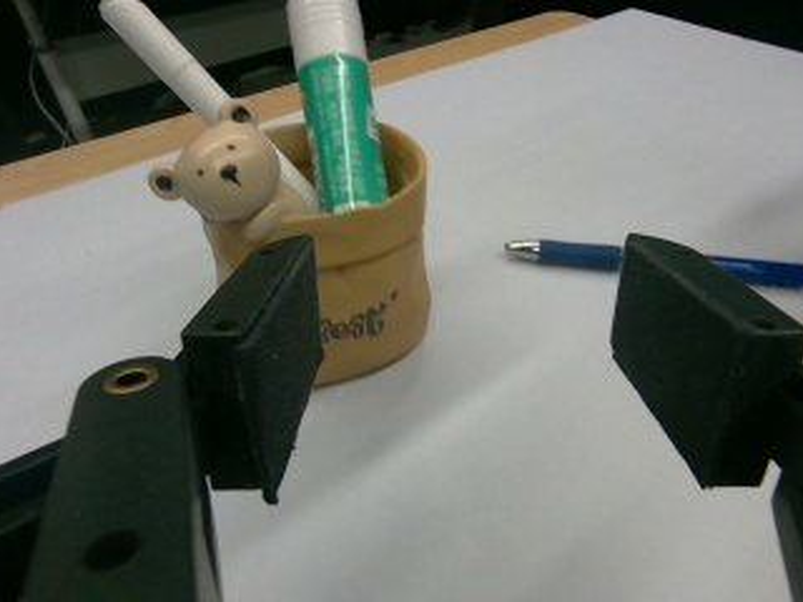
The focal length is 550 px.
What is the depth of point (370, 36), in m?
2.312
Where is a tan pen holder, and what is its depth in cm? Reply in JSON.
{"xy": [375, 294], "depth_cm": 18.7}
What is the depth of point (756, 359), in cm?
7.5
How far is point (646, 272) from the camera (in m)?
0.099
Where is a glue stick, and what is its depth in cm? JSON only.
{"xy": [327, 31], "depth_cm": 18.4}
